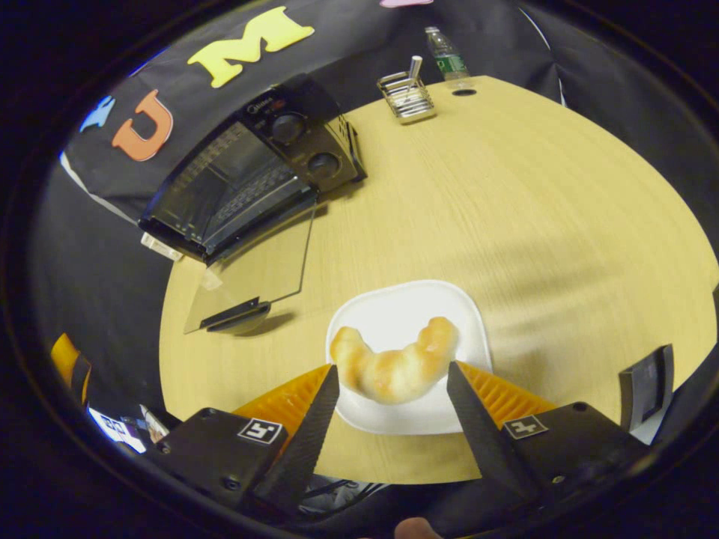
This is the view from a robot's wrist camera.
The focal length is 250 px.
1. Is the spot at 296,346 nearer to the camera than the spot at 464,322, or the other way round?
spot at 464,322
2. How far is the spot at 193,293 beyond the spot at 539,419 as seen from the camera, in cm? Leave out the unit.
42.6
3. What's the camera's distance to the spot at 308,281, in cm? Leave out the unit.
28.8
